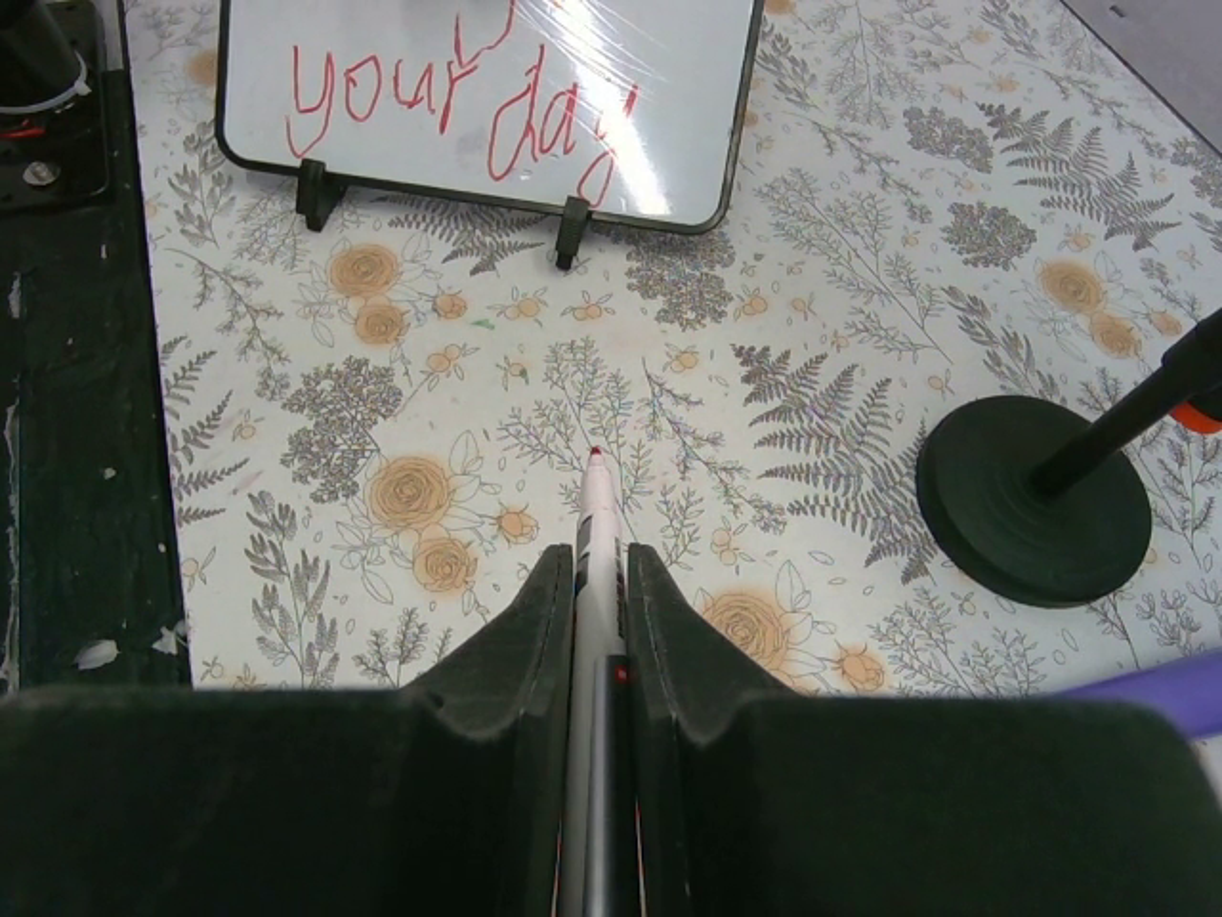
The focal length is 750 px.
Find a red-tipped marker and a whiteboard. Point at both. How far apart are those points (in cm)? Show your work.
Red-tipped marker: at (596, 501), depth ≈ 17.0 cm
Whiteboard: at (669, 115), depth ≈ 41.4 cm
Difference across the image ≈ 20.6 cm
Depth difference = 41.4 - 17.0 = 24.4 cm
Distance = √(difference across the image² + depth difference²) = √(20.6² + 24.4²) = 31.9 cm
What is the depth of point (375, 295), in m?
0.421
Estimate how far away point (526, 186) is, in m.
0.424
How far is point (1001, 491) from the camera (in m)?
0.367
